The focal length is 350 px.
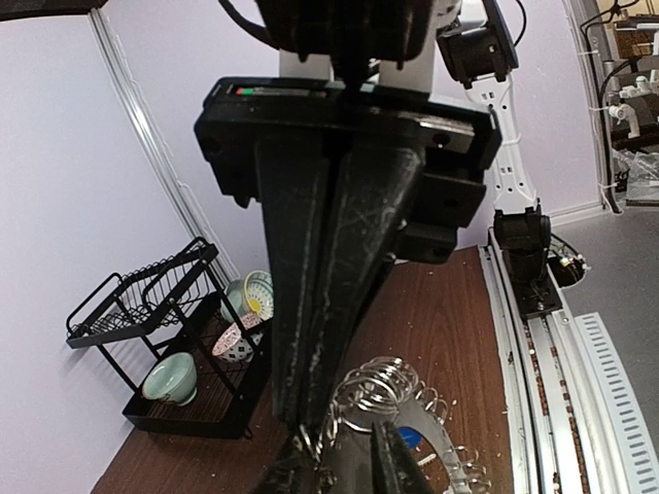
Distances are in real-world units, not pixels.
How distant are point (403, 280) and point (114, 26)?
3.247ft

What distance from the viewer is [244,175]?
0.123 m

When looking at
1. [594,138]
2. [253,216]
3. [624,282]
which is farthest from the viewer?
[253,216]

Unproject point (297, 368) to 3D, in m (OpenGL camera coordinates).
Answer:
(-0.010, -0.027, -0.081)

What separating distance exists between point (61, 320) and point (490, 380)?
747mm

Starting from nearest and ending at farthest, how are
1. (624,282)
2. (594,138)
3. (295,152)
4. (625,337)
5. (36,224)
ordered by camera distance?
(295,152) < (625,337) < (624,282) < (36,224) < (594,138)

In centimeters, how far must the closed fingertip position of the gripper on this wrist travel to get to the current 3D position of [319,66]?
11.3

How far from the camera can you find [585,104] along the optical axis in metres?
0.533

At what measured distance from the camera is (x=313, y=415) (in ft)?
0.263

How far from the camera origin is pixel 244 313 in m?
0.713

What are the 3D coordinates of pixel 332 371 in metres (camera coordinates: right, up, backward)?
(-0.002, -0.028, -0.082)

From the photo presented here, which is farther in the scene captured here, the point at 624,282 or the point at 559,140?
the point at 559,140

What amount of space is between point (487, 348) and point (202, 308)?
670 millimetres

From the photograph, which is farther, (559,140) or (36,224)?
(559,140)

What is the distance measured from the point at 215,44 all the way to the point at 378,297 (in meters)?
0.666

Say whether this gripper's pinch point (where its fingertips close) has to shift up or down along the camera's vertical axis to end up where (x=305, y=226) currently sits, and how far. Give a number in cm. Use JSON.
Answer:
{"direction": "up", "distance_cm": 6.0}

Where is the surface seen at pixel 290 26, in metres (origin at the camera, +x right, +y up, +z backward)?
(-0.010, 0.048, -0.061)

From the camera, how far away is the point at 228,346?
2.097 ft

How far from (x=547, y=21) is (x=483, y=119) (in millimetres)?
653

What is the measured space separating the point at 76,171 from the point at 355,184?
0.798 metres

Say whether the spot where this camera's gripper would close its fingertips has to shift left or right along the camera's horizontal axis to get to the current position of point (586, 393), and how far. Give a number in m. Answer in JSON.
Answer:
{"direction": "right", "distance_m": 0.293}

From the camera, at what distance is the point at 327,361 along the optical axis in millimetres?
82

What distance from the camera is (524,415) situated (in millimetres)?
343

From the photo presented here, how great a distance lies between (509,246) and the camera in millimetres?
478

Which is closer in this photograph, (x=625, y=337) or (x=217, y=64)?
(x=625, y=337)

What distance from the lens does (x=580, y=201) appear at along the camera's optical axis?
2.090 feet

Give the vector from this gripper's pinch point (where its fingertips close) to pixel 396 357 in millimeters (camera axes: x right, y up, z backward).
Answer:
(88, -104, -426)
